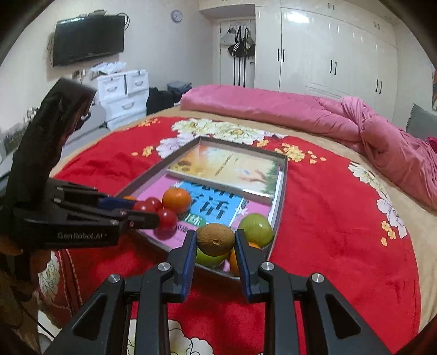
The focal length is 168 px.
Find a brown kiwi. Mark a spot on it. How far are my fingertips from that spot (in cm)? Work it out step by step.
Where the fingertips would meet: pixel (218, 236), depth ≈ 12.9 cm
Brown kiwi: pixel (216, 239), depth ≈ 10.9 cm
Forward = object depth - fingertip depth = 10.9 - 12.9 = -2.0 cm
Right of the fingertips ≈ -0.2 cm
Down from the fingertips ≈ -0.4 cm
Total distance = √(forward² + right² + down²) = √((-2.0)² + (-0.2)² + (-0.4)²) = 2.0 cm
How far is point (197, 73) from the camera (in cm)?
242.6
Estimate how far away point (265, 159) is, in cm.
36.8
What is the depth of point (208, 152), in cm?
38.1
